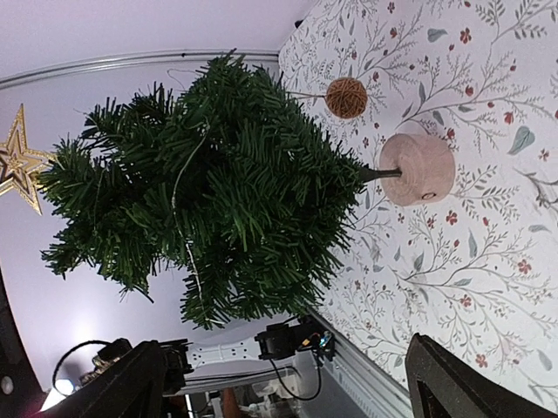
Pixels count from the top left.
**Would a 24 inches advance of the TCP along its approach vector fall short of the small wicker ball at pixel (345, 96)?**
No.

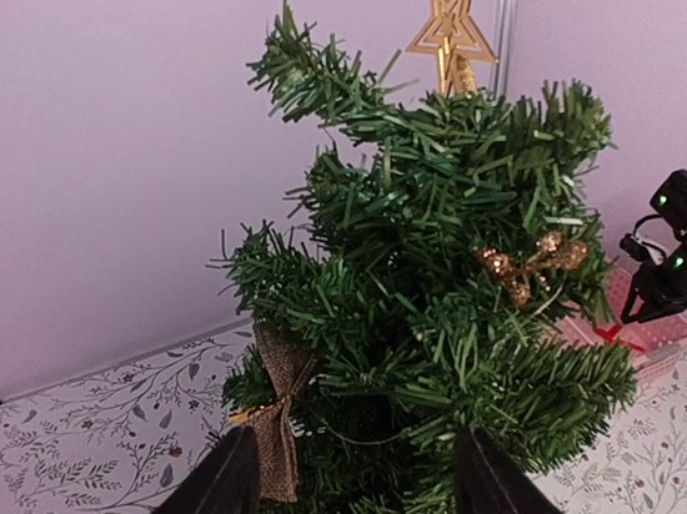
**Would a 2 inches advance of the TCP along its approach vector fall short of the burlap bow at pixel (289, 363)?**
Yes.

